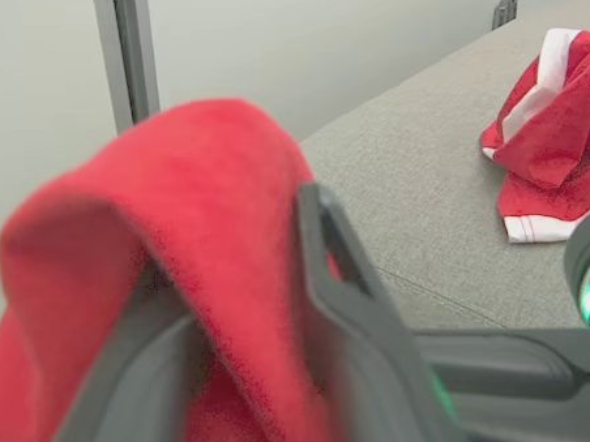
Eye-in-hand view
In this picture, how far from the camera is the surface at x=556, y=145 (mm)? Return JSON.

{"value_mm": 459}

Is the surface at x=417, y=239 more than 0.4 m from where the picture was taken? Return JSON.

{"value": true}

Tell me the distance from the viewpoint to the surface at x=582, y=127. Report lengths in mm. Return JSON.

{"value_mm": 449}

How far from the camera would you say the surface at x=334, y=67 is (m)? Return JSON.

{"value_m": 1.083}

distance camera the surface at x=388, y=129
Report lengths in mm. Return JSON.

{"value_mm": 623}

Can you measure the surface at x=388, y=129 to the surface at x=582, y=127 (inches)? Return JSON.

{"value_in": 8.2}

